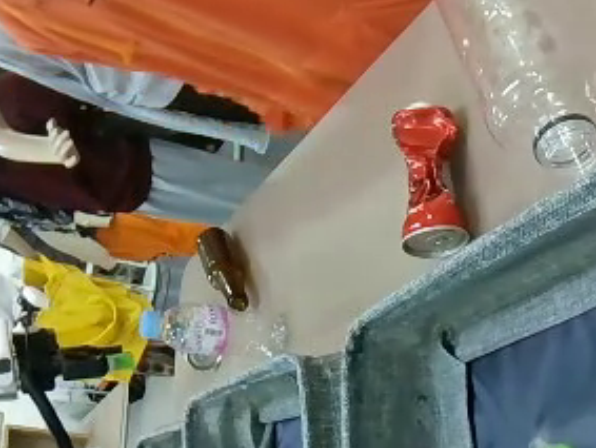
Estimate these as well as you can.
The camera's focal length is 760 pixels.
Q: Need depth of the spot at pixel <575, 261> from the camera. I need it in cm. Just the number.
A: 41.5
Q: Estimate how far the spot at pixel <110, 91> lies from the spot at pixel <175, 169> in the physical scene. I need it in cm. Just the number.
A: 98.7
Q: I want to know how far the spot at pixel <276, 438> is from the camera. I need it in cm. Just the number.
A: 82.2
